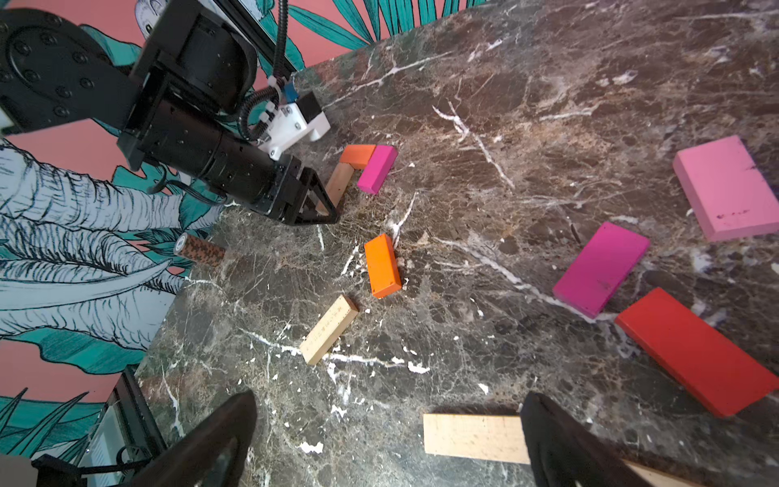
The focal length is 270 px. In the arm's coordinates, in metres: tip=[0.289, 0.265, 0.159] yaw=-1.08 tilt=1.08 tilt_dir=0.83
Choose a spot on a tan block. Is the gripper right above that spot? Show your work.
Tan block: at (472, 438)
Where the gripper would land: (484, 413)
Gap right in the picture ~ -0.010 m
Gap up in the picture ~ -0.015 m
Picture right, in the arm's axes = (cos(yaw), sin(yaw)) = (cos(-1.08), sin(-1.08)) = (0.471, -0.882)
Picture up, in the arm's axes = (-sin(yaw), cos(yaw)) = (0.882, 0.471)
Move = gap right * picture right + gap up * picture up = -0.010 * (0.471, -0.882) + (-0.015) * (0.882, 0.471) = (-0.018, 0.002) m
Target = tip + move = (0.289, 0.265) + (-0.018, 0.002) = (0.271, 0.267) m
Length of the move = sqrt((-0.018)**2 + 0.002**2) = 0.018 m
Lined up (within 0.02 m)? 0.018 < 0.02, so yes
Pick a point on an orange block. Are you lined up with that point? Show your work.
Orange block: at (381, 266)
Where the gripper would land: (484, 413)
Gap right in the picture ~ -0.084 m
Gap up in the picture ~ 0.127 m
Picture right, in the arm's axes = (cos(yaw), sin(yaw)) = (cos(-1.08), sin(-1.08)) = (0.471, -0.882)
Picture up, in the arm's axes = (-sin(yaw), cos(yaw)) = (0.882, 0.471)
Move = gap right * picture right + gap up * picture up = -0.084 * (0.471, -0.882) + 0.127 * (0.882, 0.471) = (0.072, 0.134) m
Target = tip + move = (0.289, 0.265) + (0.072, 0.134) = (0.361, 0.399) m
Length of the move = sqrt(0.072**2 + 0.134**2) = 0.152 m
Lined up (within 0.02 m)? 0.152 >= 0.02, so no
